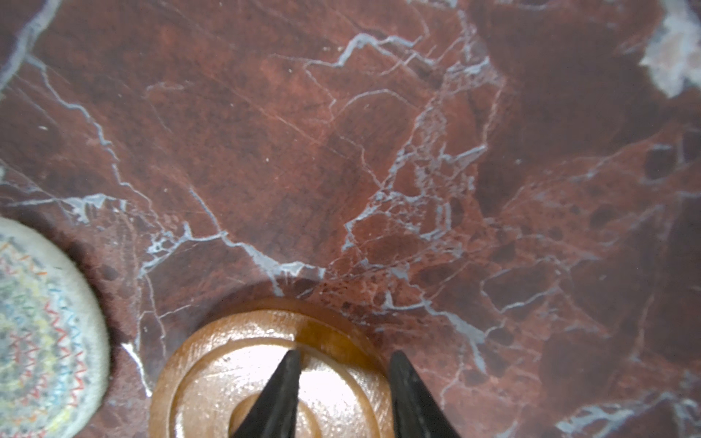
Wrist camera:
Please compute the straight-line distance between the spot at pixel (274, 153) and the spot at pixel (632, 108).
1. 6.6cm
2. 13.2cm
2
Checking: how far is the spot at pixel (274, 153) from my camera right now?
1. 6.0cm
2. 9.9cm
2
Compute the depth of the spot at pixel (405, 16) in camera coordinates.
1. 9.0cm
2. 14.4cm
1
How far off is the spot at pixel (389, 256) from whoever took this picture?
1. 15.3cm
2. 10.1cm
2
